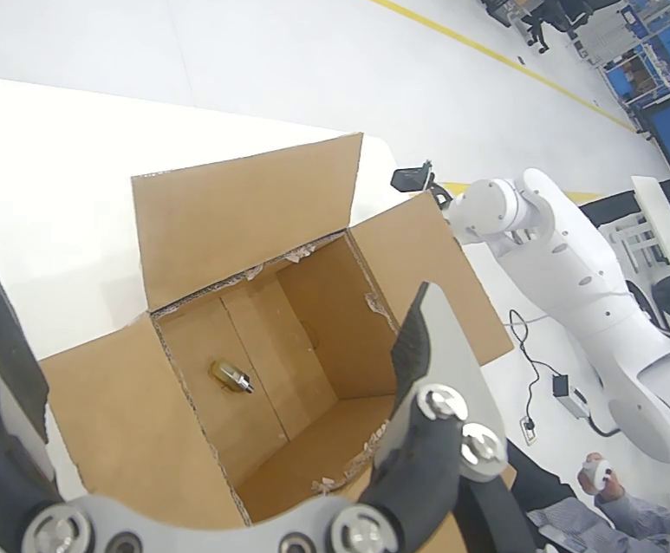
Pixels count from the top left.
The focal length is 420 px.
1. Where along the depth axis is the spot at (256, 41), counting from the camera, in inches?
75.9in
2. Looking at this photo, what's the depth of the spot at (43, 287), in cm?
40.7cm
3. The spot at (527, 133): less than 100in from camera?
nope
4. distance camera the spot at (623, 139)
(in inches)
281.4in
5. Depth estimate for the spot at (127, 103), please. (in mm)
570mm
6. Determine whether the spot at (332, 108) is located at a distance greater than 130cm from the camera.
yep
